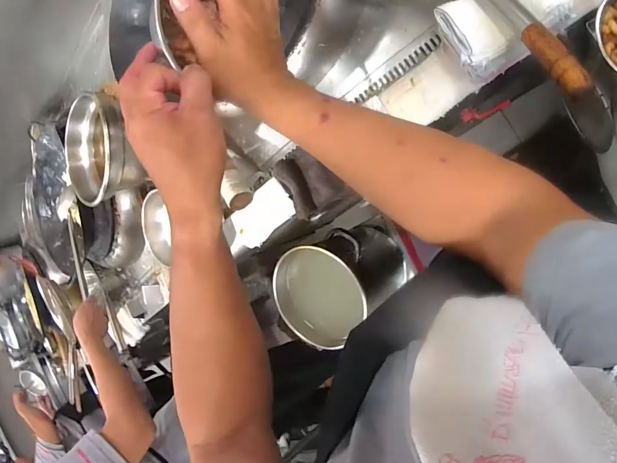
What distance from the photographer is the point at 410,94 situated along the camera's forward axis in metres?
0.541

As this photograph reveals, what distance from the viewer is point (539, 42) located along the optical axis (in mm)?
329

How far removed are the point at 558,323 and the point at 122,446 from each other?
2.533 ft

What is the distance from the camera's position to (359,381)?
318mm

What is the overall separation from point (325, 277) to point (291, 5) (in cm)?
60.6

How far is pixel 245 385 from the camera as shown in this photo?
332mm

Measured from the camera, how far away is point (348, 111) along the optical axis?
0.311m

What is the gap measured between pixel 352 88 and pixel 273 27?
1.179 ft

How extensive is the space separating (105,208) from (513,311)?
1073mm

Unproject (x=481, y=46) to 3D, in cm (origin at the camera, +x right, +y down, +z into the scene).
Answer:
(19.3, -21.0, 39.9)

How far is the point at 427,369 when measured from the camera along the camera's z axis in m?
0.214

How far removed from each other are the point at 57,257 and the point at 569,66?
144.7cm

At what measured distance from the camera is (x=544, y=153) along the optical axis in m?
1.176

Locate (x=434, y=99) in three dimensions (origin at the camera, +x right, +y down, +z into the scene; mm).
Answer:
(172, -183, 528)

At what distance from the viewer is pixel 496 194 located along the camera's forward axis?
26.6cm

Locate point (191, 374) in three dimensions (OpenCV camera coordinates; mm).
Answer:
(-100, 120, 320)

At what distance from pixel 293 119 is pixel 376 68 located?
371mm

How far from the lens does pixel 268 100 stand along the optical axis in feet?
1.037
